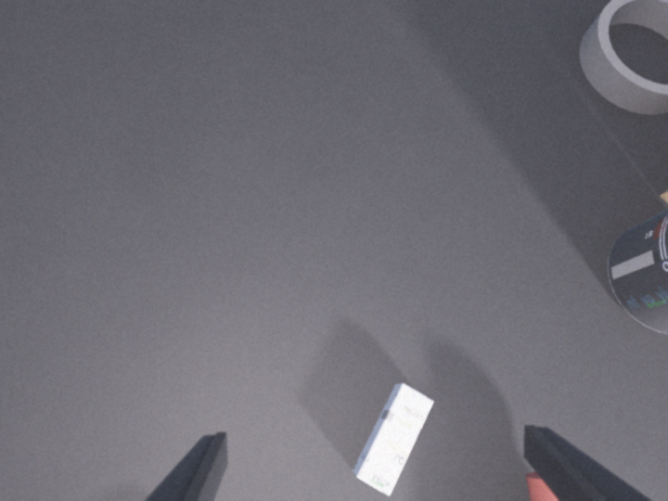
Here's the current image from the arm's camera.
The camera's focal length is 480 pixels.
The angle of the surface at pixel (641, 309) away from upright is 0 deg.
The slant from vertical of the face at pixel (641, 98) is 0 deg.
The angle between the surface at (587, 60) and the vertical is 0 deg.
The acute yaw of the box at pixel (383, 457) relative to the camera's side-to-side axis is 61 deg.
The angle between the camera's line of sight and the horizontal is 72 deg.
